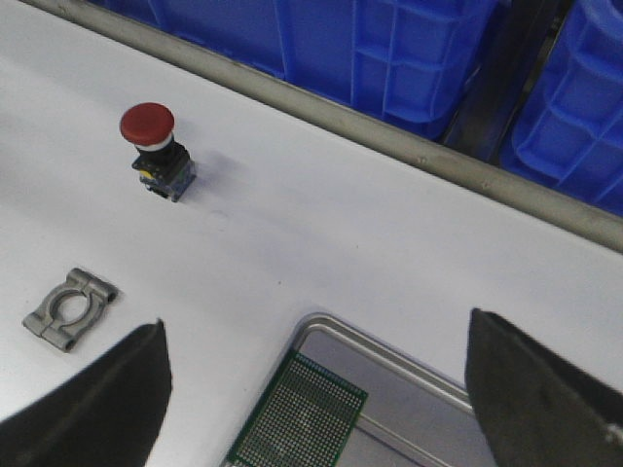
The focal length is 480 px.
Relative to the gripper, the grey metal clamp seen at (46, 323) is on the left.
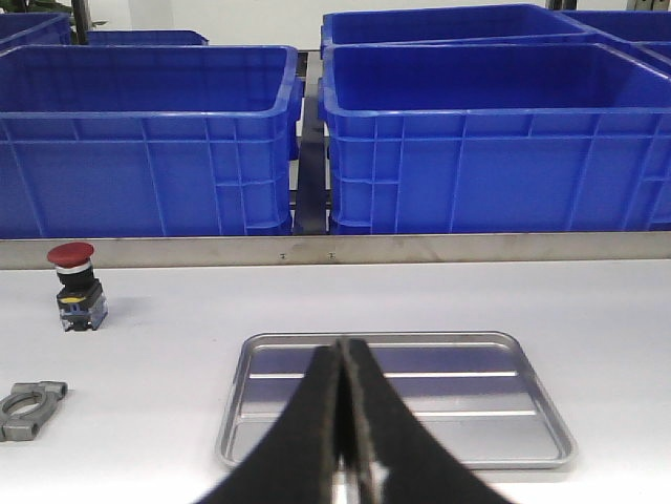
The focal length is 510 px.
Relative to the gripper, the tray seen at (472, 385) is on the right.
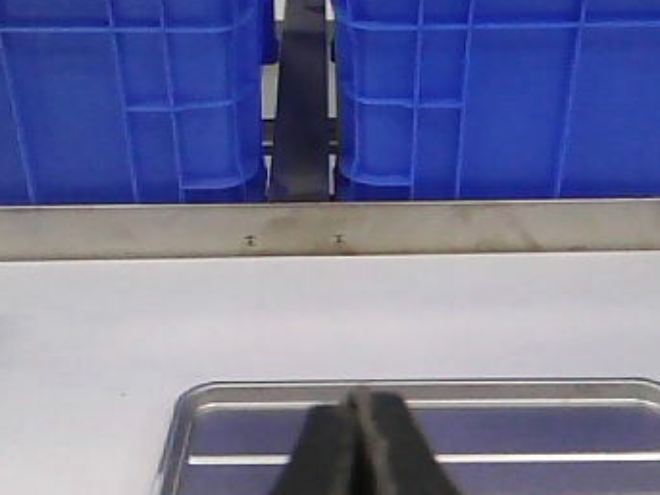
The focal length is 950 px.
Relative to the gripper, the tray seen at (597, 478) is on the right.
